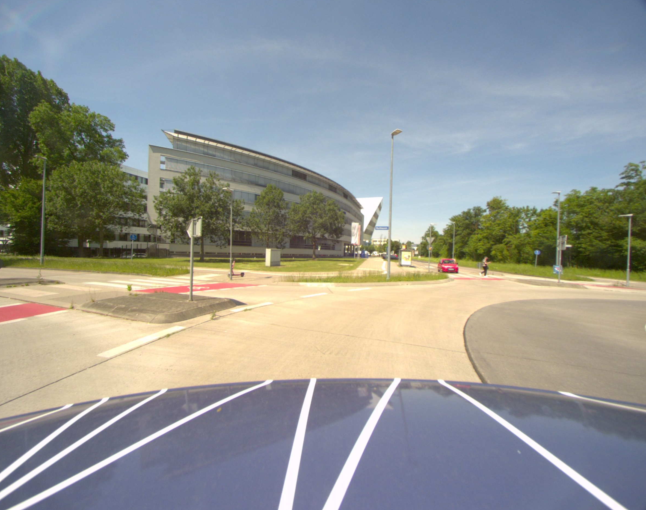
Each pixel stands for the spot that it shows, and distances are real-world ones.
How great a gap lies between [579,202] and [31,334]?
56326mm

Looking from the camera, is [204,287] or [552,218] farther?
[552,218]

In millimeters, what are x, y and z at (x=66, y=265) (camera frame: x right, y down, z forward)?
(-19854, 767, 18416)

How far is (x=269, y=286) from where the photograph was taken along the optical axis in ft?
41.1

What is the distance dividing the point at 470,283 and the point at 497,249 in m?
42.9

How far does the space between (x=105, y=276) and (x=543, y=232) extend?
2110 inches

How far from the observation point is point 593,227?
33466 millimetres

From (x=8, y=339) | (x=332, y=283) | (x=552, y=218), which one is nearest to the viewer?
(x=8, y=339)

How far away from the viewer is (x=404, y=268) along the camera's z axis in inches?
1278

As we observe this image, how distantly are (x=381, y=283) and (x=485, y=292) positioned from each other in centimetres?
525

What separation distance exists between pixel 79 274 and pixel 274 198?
22097mm

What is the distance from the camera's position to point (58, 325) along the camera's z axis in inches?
213

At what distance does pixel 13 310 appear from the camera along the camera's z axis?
6.47 metres

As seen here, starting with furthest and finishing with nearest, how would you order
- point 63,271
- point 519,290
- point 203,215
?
point 203,215, point 63,271, point 519,290

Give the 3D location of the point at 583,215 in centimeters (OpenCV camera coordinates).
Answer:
(3493, -532, 3492)

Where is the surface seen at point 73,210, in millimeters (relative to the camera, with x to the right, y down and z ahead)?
(-29360, -5216, 27954)

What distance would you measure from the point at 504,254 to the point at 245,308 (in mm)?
59454

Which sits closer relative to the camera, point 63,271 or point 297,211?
point 63,271

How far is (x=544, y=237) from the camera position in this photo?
128 feet

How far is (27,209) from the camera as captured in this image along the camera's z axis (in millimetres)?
31123

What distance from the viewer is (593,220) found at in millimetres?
33423

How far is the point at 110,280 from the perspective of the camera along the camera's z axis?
1356cm

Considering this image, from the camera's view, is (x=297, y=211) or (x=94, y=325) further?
(x=297, y=211)
